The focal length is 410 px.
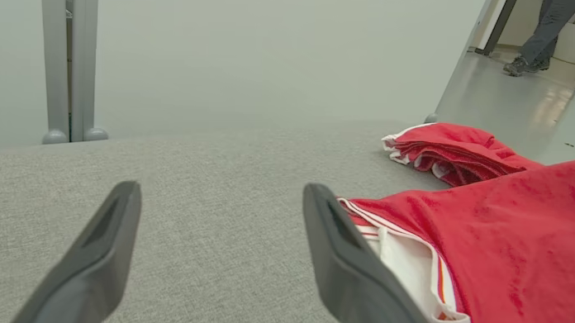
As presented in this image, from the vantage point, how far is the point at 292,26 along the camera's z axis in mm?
823

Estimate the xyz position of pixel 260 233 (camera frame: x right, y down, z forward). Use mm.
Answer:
(-21, 55, 310)

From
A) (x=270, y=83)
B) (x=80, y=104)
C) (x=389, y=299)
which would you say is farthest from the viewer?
(x=270, y=83)

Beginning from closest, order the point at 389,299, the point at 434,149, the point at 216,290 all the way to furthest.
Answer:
the point at 389,299, the point at 216,290, the point at 434,149

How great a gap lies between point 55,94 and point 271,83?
1.409 ft

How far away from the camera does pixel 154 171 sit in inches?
13.84

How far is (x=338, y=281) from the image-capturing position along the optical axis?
8.5 centimetres

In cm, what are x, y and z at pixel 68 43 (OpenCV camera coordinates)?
(-34.7, -19.2, 59.5)

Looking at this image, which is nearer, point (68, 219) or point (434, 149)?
point (68, 219)

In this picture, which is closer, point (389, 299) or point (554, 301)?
point (389, 299)

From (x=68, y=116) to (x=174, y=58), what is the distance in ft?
0.697

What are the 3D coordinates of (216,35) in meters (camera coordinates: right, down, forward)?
(-0.129, -0.231, 0.729)

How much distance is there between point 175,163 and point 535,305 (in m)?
0.294

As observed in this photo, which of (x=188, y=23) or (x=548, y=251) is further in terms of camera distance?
(x=188, y=23)

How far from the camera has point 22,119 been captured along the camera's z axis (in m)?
0.586

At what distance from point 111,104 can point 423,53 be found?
0.799m

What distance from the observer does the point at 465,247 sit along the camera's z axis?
12.71 inches

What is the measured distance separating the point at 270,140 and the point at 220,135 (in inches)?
2.39

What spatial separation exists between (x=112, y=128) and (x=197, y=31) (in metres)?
0.232

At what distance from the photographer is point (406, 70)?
43.54 inches

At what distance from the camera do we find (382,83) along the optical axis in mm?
1074

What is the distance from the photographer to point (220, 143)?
446mm

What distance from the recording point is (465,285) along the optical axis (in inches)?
11.49
